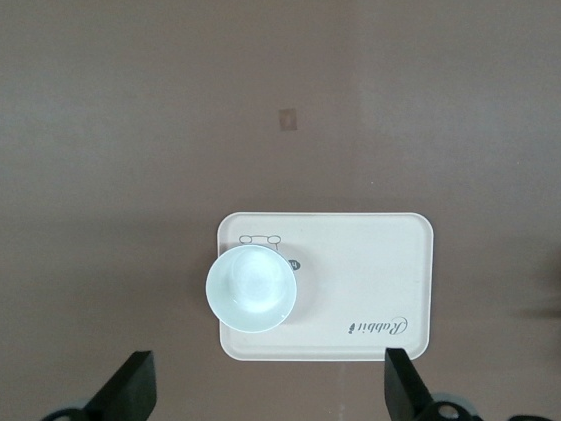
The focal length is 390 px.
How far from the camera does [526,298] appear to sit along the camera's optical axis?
0.551 meters

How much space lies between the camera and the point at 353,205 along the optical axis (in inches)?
21.60

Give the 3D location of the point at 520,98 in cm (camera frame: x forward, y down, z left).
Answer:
(52.0, -15.5, -33.3)

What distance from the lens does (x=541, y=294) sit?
54.9 cm

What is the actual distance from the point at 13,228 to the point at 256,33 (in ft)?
1.476

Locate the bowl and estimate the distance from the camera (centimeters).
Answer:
(251, 288), 55.3 centimeters

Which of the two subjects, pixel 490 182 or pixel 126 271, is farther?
pixel 126 271

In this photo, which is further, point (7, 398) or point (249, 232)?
point (7, 398)

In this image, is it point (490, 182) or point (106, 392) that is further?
point (490, 182)

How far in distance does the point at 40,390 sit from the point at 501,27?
855 millimetres

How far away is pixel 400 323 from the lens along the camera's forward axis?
56.2 centimetres

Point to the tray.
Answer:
(362, 266)

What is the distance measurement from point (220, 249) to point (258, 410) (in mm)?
256

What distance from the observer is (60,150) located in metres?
0.562

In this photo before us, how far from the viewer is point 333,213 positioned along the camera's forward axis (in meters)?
0.550

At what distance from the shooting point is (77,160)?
562mm

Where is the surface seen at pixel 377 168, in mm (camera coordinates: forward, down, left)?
(541, -59, -137)

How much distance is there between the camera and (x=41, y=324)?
1.944 feet

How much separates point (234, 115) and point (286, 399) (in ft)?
1.403
